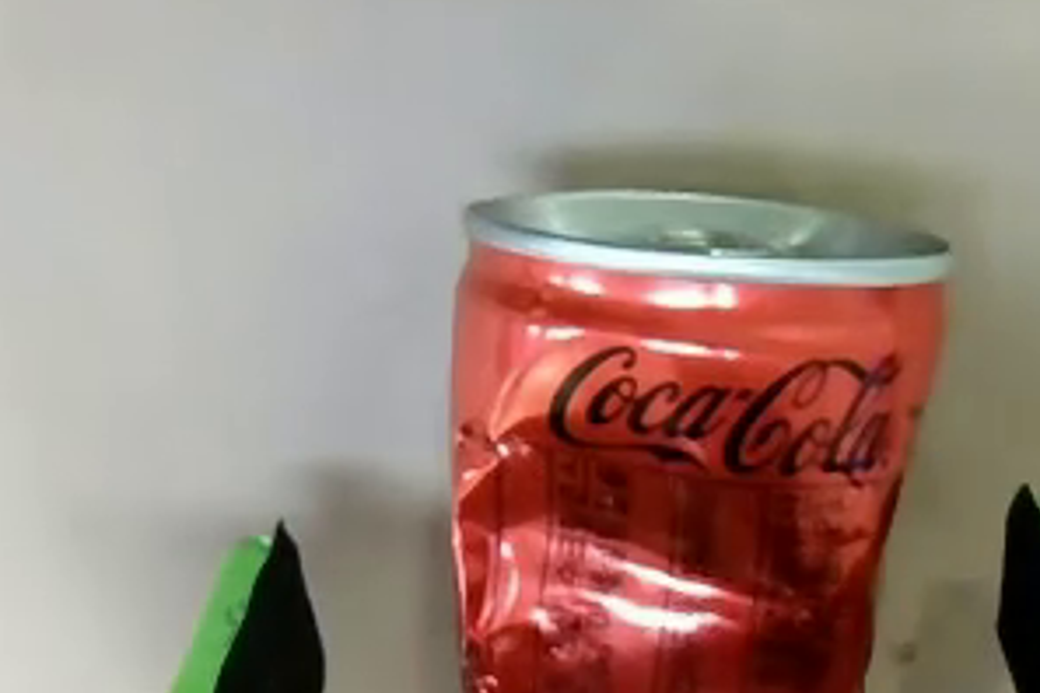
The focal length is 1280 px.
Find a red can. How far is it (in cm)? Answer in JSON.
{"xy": [695, 376], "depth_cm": 10.9}
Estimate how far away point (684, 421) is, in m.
0.110
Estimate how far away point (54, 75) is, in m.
0.157
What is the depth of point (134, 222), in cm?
15.8
